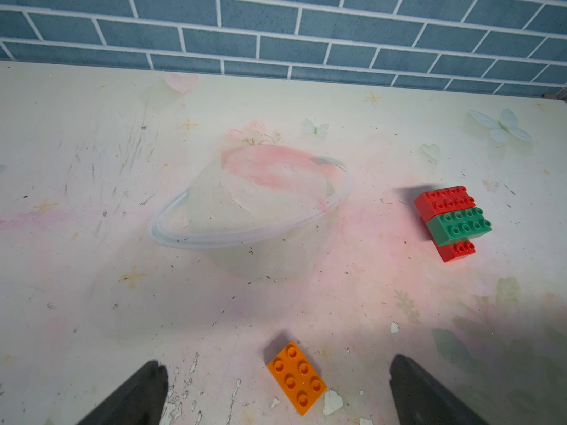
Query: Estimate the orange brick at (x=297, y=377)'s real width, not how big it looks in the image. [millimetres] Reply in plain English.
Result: Around 31 mm, I'd say.
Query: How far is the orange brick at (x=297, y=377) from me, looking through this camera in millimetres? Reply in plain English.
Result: That's 211 mm.
